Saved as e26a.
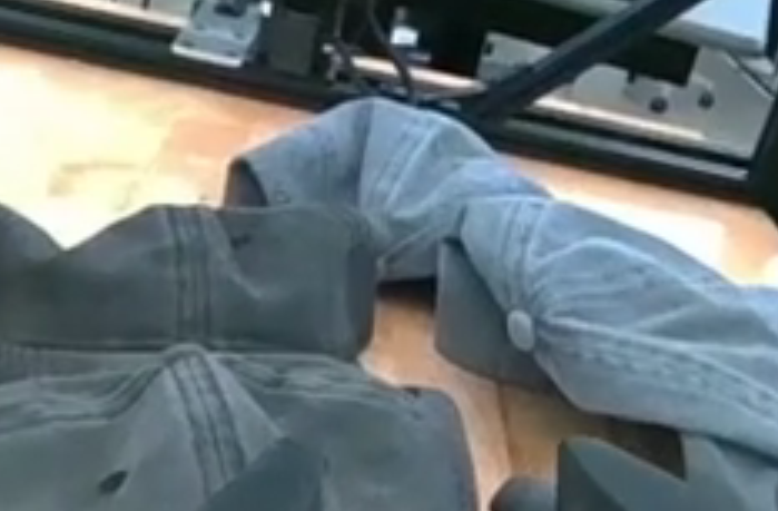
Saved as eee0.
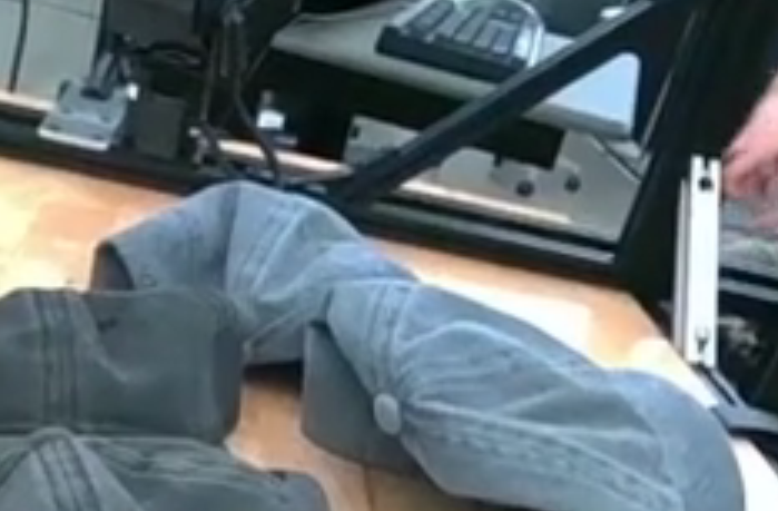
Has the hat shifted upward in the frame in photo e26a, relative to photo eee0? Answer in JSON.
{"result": "yes"}
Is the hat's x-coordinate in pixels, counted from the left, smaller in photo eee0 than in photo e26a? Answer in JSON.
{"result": "yes"}
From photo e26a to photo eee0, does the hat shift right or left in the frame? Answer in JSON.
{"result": "left"}
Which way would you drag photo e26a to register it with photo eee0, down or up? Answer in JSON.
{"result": "down"}
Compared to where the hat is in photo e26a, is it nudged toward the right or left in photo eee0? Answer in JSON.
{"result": "left"}
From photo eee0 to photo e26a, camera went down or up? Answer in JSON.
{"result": "down"}
